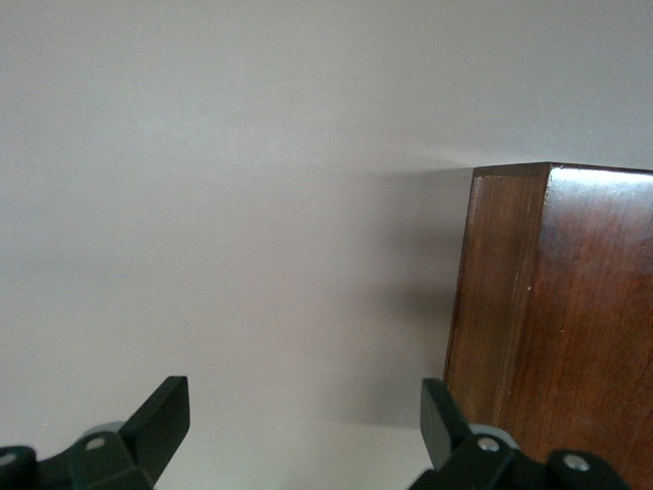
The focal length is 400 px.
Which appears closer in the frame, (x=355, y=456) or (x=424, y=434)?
(x=424, y=434)

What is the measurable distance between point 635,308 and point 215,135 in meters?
0.528

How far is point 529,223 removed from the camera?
0.374m

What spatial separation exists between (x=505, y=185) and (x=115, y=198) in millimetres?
527

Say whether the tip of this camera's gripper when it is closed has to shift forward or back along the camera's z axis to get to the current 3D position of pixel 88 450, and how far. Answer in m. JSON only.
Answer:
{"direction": "back", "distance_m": 0.060}

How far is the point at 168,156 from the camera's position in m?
0.563

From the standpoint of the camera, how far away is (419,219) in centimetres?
56.3

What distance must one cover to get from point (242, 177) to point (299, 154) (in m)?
0.088

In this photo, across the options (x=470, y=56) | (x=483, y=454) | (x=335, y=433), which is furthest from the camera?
(x=335, y=433)

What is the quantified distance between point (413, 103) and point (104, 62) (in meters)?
0.431

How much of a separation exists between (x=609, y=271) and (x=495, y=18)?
1.184 ft

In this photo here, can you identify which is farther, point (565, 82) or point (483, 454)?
point (565, 82)

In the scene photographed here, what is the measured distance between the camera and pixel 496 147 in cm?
54.1

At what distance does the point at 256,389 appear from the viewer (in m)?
0.619

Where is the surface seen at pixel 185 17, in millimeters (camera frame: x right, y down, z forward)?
(-196, -313, 530)

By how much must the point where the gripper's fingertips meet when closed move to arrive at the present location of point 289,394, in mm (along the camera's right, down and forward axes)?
(-53, 165, 454)

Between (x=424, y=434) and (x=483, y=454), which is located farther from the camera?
(x=424, y=434)

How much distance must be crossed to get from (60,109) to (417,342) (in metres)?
0.617

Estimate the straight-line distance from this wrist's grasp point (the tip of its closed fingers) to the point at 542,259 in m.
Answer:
0.283

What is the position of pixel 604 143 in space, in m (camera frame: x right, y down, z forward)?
(0.375, -0.145, 0.535)

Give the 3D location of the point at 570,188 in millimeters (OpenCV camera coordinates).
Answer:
(211, -54, 344)

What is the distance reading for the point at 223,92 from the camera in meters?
0.545

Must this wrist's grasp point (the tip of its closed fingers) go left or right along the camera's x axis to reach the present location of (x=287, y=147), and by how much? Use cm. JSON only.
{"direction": "left", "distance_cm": 4.9}

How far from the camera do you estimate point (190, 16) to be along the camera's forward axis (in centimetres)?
52.9

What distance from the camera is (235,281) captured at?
59.0 centimetres

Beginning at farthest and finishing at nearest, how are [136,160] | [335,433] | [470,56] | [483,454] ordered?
[335,433]
[136,160]
[470,56]
[483,454]

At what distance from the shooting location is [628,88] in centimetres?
52.2
